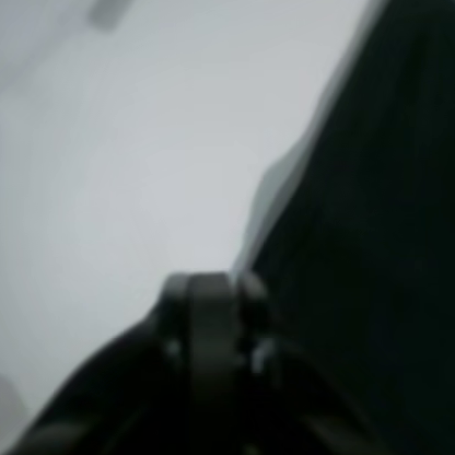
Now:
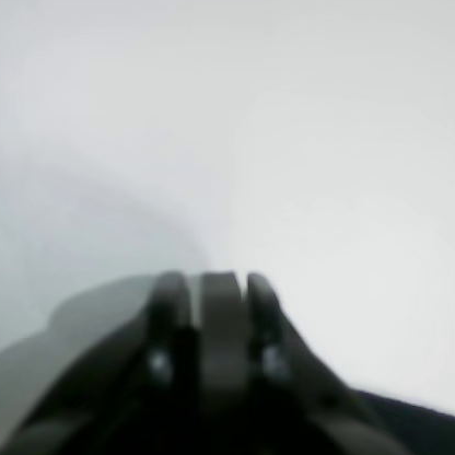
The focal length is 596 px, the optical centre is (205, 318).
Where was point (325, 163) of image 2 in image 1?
out of view
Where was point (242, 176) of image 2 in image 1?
out of view
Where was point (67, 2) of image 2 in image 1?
out of view
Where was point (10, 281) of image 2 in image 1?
out of view
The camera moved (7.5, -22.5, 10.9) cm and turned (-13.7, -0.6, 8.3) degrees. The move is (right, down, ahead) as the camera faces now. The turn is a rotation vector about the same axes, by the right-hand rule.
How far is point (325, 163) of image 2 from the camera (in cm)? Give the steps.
Match in image 1: out of view, so can't triangulate
Depth by eye ≈ 12.4 cm
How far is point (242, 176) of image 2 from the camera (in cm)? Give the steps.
Match in image 1: out of view, so can't triangulate
Depth by eye ≈ 12.3 cm
